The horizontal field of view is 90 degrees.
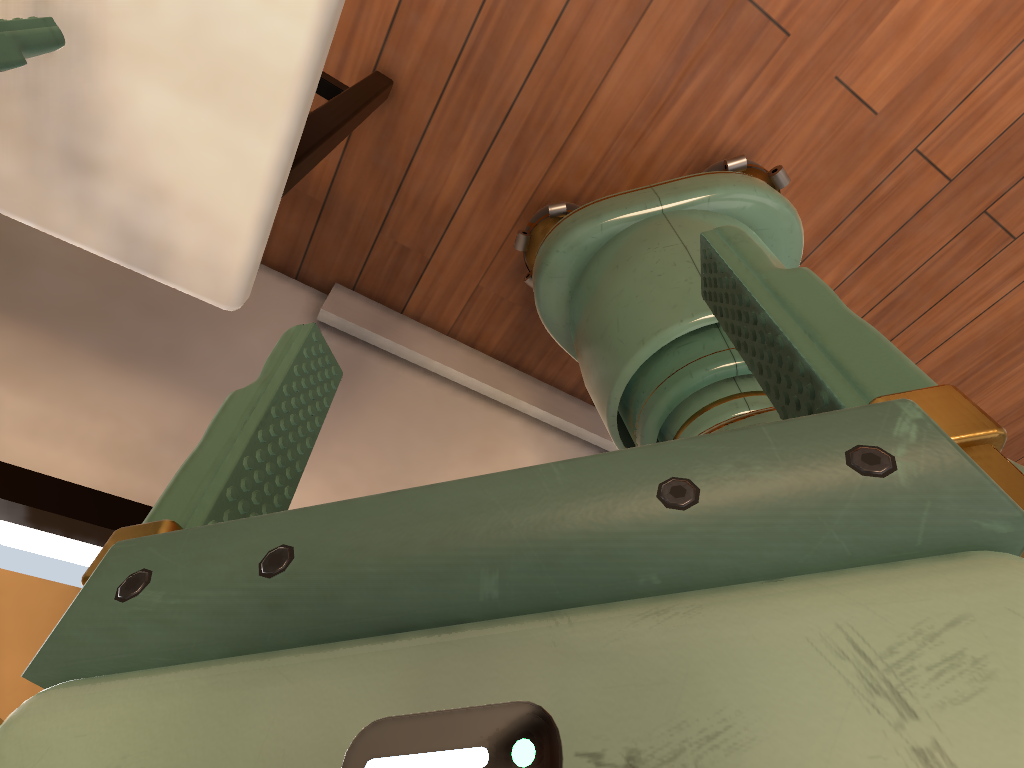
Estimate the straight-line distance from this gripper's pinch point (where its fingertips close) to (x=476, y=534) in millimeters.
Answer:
98

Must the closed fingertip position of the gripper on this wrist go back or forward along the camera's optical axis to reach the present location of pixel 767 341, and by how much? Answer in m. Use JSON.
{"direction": "back", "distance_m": 0.047}

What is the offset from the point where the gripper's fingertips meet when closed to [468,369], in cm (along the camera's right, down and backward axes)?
(-10.0, -1.2, -105.6)

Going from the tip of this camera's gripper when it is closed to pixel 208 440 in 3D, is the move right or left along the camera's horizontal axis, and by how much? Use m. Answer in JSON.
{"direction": "left", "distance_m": 0.066}

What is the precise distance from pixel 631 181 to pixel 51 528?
105.1 cm

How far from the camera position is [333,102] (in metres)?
0.67

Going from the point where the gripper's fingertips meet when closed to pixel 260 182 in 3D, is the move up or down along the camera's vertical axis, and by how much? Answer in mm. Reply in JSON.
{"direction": "up", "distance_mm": 100}

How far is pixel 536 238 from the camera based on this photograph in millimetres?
977

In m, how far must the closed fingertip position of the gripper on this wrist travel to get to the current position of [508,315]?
1.09

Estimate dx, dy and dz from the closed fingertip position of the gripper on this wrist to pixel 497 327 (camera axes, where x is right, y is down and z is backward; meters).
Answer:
(-0.033, -0.115, -1.098)

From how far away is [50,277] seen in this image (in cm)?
83.0

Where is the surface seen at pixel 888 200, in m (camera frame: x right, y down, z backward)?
(0.784, -0.382, -1.073)

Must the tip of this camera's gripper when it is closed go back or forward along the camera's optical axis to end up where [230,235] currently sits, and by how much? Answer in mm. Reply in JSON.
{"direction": "forward", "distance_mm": 182}

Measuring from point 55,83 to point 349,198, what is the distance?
0.81 meters

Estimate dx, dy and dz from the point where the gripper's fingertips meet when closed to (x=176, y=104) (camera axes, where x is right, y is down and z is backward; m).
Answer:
(-0.185, -0.133, -0.136)

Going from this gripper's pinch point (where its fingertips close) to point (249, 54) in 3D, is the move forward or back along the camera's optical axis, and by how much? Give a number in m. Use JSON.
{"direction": "forward", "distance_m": 0.122}

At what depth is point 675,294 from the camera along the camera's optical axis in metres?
0.67

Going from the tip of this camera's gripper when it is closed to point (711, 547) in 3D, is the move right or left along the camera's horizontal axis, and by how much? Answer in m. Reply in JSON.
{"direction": "right", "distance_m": 0.022}

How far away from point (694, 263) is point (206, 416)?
2.490ft

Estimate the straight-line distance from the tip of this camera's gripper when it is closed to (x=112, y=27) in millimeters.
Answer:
284
